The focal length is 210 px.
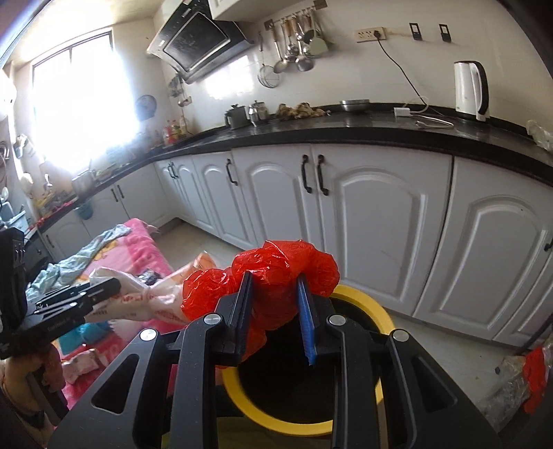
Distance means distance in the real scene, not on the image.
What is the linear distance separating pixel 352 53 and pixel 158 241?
2071mm

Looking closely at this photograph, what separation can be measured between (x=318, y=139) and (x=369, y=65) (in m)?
0.650

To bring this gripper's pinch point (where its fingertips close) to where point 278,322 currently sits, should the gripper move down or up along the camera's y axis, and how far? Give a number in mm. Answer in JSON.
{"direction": "down", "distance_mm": 20}

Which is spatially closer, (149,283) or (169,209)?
(149,283)

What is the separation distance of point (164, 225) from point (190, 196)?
26.26 inches

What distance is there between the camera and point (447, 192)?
0.373m

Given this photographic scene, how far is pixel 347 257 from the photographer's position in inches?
28.50

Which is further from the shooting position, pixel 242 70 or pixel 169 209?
pixel 169 209

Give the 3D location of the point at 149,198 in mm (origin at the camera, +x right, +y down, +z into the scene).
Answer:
(-1146, -270, 1697)

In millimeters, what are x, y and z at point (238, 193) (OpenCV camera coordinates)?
(-166, -158, 975)

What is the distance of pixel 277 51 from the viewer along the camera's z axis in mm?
952

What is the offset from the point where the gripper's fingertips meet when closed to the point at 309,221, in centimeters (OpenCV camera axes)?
(12.6, -5.8, 62.9)

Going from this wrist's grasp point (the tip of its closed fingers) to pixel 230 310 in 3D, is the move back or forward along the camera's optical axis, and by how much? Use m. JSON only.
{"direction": "back", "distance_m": 0.044}

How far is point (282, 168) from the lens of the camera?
27.89 inches

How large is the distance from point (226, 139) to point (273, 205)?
0.336 m

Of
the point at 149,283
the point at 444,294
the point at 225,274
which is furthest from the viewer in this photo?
the point at 444,294

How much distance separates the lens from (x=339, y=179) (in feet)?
1.901

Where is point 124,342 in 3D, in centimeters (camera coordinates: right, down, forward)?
(-27.0, 20.7, 26.8)

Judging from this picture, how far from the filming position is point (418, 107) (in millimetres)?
645

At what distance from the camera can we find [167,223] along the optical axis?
6.182 ft

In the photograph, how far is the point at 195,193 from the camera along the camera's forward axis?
1.332m

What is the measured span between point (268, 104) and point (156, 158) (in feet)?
3.368

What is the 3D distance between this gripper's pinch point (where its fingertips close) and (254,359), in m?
0.310

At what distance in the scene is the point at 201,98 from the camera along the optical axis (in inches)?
64.46

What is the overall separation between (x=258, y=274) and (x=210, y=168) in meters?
1.031

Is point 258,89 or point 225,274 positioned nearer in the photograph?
point 225,274

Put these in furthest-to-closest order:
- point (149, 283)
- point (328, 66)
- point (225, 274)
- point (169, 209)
point (169, 209) → point (328, 66) → point (149, 283) → point (225, 274)
